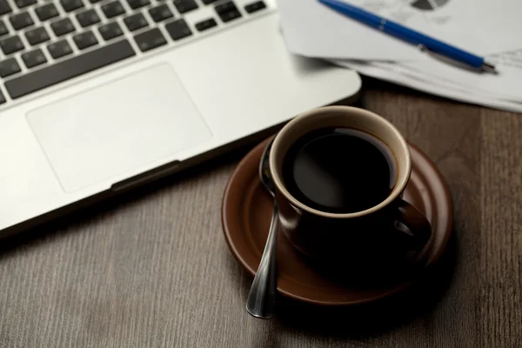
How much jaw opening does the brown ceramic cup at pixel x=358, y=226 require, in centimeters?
About 8.1 centimeters.
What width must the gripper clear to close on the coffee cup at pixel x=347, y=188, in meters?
Something like 0.086 meters.
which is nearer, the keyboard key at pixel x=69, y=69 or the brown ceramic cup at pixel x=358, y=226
The brown ceramic cup, by the look of it.
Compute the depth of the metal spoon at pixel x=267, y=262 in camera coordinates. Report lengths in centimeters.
I'd say 53.5 centimeters.
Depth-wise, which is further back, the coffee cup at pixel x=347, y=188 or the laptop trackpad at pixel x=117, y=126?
I think the laptop trackpad.
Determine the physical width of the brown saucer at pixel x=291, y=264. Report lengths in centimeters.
My estimate is 13.6 centimeters.
